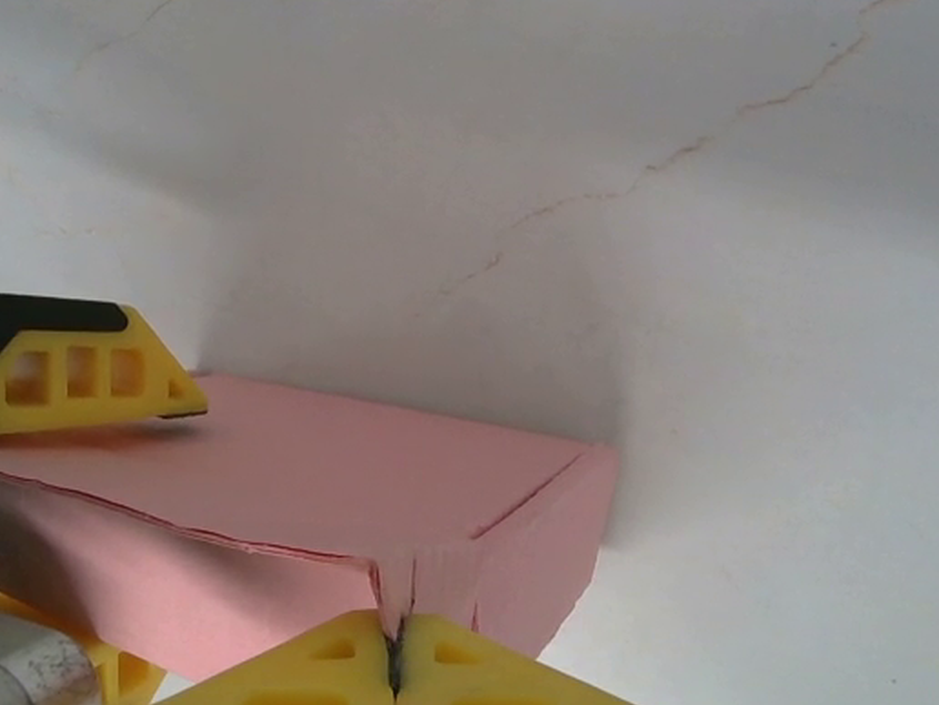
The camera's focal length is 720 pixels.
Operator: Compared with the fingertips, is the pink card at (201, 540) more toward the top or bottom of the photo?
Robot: Top.
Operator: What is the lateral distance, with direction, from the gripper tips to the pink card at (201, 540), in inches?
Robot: Left: 1.2 inches.
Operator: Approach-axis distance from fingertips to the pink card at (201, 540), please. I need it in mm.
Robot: About 22 millimetres.
